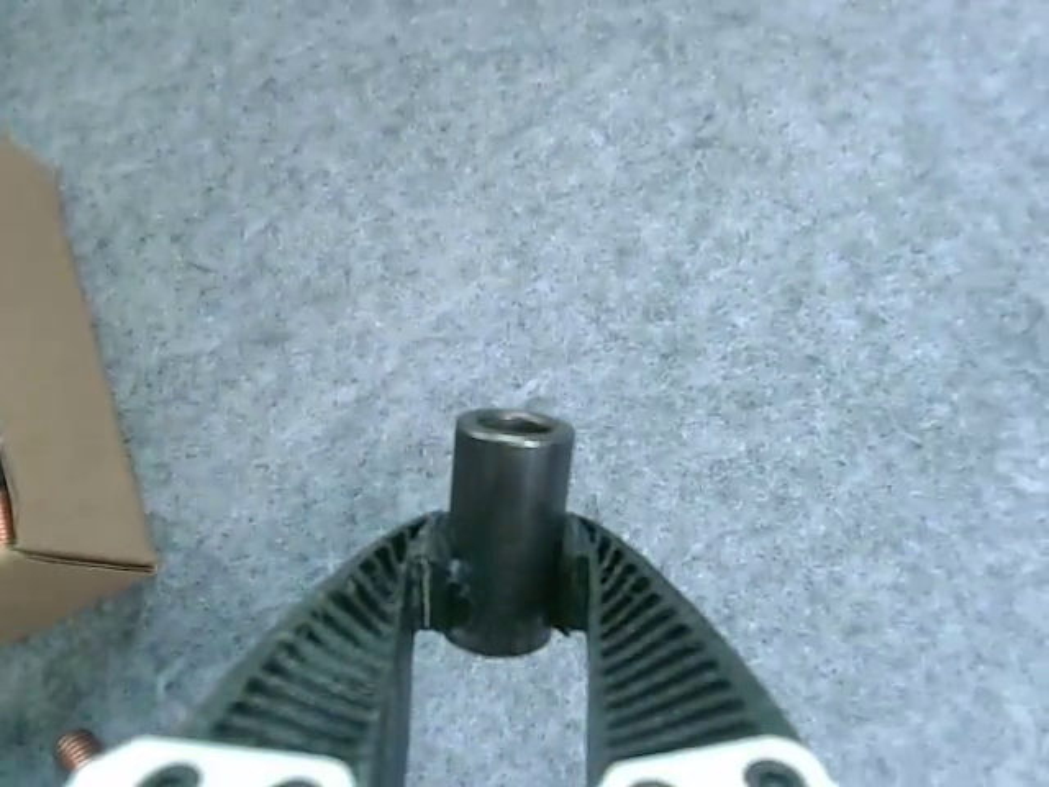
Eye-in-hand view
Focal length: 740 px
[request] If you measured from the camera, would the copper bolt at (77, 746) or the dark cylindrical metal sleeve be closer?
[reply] The dark cylindrical metal sleeve
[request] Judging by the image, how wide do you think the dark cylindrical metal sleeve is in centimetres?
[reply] Approx. 1.9 cm
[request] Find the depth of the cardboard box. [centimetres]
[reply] Approx. 18.0 cm
